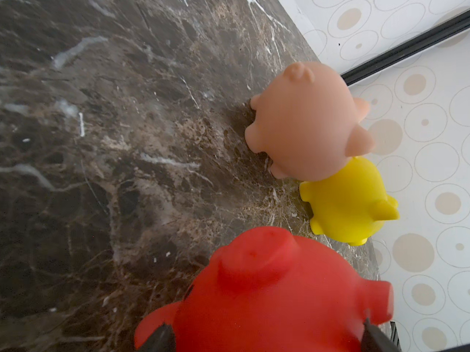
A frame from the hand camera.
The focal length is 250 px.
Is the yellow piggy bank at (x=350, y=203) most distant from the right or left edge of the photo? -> Left.
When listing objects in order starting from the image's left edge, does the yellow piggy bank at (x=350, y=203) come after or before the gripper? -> After.
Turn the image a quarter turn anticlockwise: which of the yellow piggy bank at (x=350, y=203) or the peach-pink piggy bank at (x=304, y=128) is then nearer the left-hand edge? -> The peach-pink piggy bank.
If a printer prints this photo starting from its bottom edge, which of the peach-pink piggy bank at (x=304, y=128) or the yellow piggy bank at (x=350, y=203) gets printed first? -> The yellow piggy bank.
